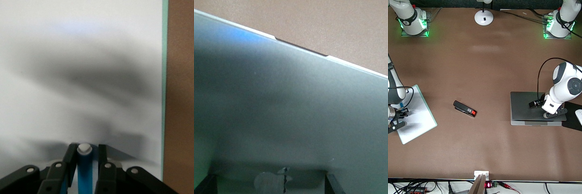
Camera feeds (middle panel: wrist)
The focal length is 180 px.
What is the distance that the fingertips are from the laptop @ (x=282, y=117)?
A: 1.4 cm B: 6.5 cm C: 3.0 cm D: 14.4 cm
B

